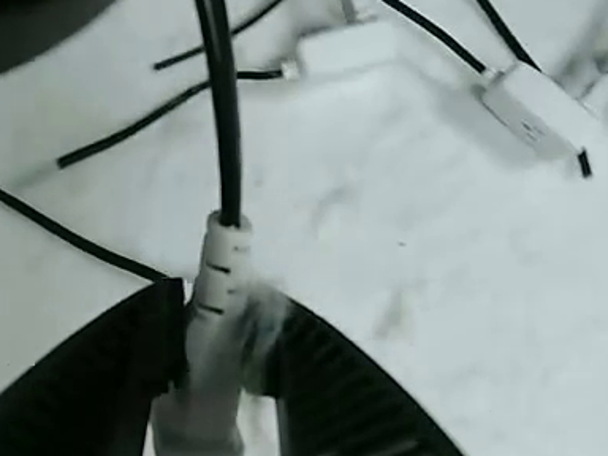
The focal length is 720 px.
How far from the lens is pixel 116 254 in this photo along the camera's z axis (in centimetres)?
32.1

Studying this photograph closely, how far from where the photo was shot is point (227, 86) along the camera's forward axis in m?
0.114

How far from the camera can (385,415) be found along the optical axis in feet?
0.337

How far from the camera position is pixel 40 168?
1.086 feet

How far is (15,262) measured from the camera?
0.313 meters

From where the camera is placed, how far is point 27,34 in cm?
14.2

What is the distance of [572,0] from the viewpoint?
1.369 ft

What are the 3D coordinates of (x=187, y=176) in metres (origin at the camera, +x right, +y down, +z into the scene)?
(-0.056, -0.025, 0.342)

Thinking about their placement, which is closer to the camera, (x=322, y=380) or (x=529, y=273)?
(x=322, y=380)

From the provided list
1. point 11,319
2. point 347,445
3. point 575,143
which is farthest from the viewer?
point 575,143

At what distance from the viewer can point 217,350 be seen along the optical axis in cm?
12.8

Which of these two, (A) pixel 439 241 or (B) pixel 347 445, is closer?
(B) pixel 347 445

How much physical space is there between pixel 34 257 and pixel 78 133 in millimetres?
66

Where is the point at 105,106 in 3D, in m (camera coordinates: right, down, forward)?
(-0.099, -0.061, 0.350)

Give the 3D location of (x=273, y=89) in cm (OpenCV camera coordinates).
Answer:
(-1.6, -7.1, 36.8)

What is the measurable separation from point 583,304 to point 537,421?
60 millimetres

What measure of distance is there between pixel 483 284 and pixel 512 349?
0.031m

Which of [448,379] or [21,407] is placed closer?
[21,407]

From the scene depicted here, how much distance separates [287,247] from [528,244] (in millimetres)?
116

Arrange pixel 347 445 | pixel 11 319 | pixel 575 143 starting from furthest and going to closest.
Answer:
pixel 575 143 > pixel 11 319 > pixel 347 445

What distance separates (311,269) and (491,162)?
11.0cm

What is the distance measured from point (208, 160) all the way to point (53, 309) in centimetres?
10.1

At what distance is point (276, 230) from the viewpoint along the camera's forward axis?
339 millimetres
